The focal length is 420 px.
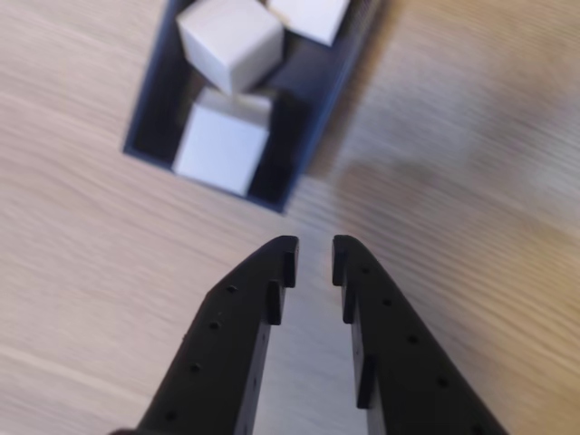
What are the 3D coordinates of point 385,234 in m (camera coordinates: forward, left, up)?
(0.164, -0.042, -0.012)

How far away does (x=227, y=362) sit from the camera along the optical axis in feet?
0.241

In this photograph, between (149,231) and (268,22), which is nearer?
(268,22)

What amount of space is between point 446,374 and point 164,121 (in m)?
0.124

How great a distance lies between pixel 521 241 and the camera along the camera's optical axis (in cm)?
15.5

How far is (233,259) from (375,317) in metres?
0.099

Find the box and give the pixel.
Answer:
[313, 149]

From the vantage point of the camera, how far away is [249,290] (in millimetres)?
94

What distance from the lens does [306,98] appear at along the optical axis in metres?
0.141

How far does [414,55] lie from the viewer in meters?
0.132

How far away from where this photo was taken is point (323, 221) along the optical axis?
166mm

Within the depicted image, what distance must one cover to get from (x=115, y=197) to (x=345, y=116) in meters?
0.102

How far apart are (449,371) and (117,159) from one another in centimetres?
14.6

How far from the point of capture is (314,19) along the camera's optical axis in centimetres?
11.9

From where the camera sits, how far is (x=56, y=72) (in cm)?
14.7

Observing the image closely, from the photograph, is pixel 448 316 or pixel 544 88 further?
pixel 448 316

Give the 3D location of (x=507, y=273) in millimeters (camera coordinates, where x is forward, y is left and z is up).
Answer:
(162, -102, -30)
